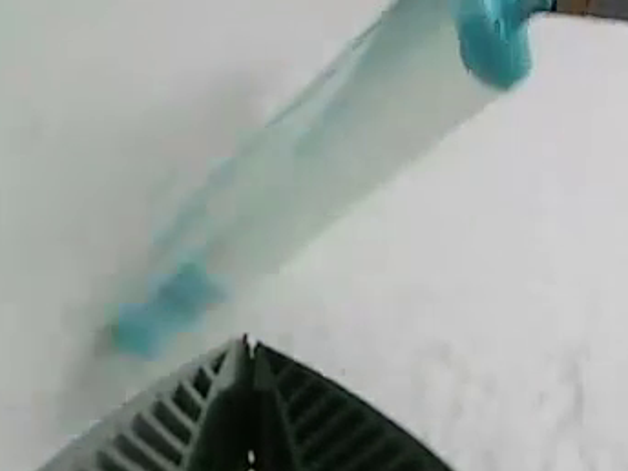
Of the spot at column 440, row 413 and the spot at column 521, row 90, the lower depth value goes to the spot at column 440, row 413.
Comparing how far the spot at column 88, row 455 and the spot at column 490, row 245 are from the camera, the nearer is the spot at column 88, row 455.
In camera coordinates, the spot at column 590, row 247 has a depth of 436 millimeters.
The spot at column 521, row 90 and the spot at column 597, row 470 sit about 223 millimeters from each other.
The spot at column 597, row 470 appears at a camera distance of 374 millimeters.
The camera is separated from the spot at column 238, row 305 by 403 millimeters.
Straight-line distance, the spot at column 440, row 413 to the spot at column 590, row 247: 126 millimeters.
